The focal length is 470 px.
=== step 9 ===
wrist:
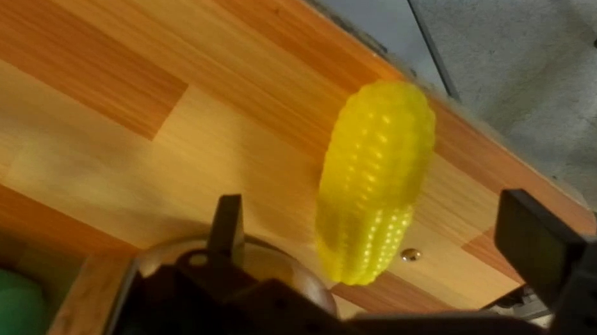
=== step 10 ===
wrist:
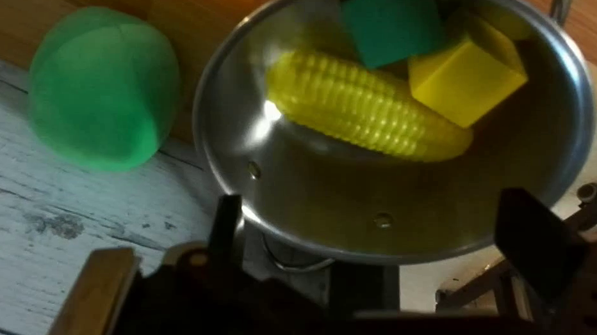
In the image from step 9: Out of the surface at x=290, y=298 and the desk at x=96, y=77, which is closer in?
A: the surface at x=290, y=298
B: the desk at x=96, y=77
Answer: A: the surface at x=290, y=298
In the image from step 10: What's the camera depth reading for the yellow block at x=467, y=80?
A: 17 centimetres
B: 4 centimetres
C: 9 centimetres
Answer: A: 17 centimetres
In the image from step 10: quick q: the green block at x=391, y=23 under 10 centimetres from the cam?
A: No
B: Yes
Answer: A: No
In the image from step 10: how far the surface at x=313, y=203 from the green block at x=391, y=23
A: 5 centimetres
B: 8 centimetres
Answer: B: 8 centimetres
